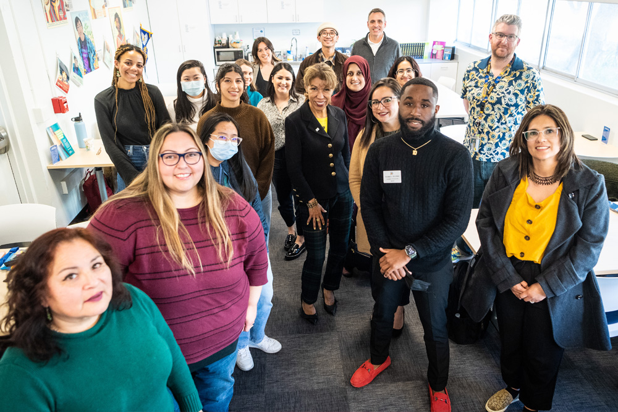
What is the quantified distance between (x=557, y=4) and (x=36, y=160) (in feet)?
18.7

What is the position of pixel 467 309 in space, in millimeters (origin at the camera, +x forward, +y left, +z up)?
(2189, -792, -516)

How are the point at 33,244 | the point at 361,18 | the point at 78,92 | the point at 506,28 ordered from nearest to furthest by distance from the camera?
the point at 33,244
the point at 506,28
the point at 78,92
the point at 361,18

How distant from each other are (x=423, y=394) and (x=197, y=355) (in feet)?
4.32

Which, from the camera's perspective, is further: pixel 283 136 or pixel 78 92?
pixel 78 92

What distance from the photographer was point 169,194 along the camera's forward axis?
147cm

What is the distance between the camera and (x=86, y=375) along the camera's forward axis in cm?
108

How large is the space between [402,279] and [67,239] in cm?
149

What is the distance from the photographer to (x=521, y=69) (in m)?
2.90

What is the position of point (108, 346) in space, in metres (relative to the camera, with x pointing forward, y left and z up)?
(1.13, 0.52, -0.36)

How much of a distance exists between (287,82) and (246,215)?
186 centimetres

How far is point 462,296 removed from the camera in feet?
7.29

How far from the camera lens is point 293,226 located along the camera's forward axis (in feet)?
12.8

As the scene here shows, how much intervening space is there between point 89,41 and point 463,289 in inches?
173

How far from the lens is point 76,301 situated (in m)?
1.05

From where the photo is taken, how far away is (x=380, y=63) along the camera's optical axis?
460 cm

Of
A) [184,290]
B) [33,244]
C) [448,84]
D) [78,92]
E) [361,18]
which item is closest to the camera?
[33,244]

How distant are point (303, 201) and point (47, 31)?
9.22 ft

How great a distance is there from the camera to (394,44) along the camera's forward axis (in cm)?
468

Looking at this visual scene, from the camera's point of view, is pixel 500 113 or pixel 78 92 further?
pixel 78 92

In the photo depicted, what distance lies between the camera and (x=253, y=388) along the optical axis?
2365 millimetres

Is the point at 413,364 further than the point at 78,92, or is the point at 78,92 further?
the point at 78,92

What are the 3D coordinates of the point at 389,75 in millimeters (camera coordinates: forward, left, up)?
(3633, -663, 1081)
